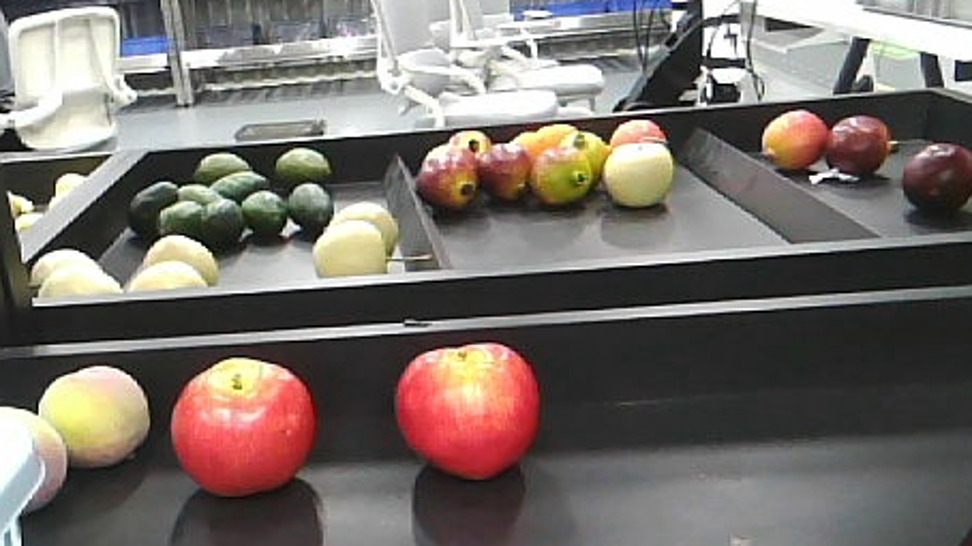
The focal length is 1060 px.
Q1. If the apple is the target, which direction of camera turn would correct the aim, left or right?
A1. left

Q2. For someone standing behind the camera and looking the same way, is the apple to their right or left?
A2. left

